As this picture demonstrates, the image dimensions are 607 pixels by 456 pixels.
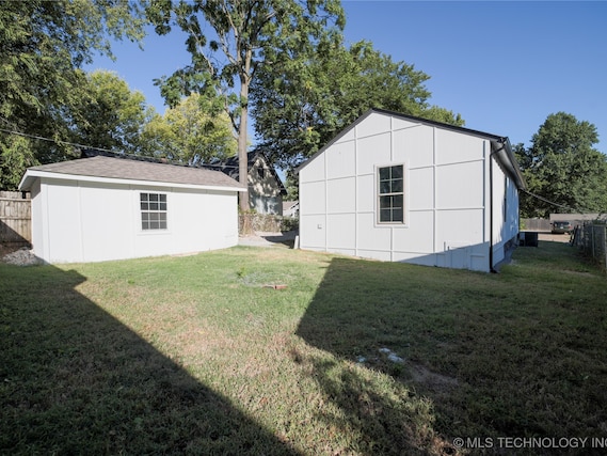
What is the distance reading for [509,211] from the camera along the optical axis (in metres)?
12.4

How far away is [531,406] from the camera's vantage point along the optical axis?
214cm

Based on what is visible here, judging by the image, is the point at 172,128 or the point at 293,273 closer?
the point at 293,273

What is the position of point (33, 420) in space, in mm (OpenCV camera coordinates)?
(-1769, 1259, 1989)

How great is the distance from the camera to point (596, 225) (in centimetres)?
1066

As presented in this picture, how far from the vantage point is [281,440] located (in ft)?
6.08

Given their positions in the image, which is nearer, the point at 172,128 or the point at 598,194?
the point at 172,128

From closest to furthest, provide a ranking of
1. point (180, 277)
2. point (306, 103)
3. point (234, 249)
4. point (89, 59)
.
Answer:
point (180, 277) → point (234, 249) → point (89, 59) → point (306, 103)

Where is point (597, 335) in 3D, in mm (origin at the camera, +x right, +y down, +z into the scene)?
(3377, 1237, 3402)

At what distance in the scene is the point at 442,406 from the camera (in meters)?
2.16

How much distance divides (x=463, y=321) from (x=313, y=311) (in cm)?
200

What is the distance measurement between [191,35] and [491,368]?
69.5 feet

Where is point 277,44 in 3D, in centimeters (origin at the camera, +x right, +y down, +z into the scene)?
(-149, -1066, 1746)

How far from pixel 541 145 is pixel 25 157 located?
49.8m

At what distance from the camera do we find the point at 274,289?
5.55 meters

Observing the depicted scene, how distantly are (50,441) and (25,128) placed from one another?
63.5 feet

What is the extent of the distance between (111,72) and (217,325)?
30563 millimetres

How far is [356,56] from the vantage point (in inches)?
852

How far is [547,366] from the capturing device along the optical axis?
269 cm

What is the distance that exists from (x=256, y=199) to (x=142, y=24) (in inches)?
517

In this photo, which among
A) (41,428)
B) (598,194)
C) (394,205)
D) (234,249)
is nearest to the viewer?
(41,428)

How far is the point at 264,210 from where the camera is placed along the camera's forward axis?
2583 cm

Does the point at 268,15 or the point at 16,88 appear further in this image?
the point at 268,15
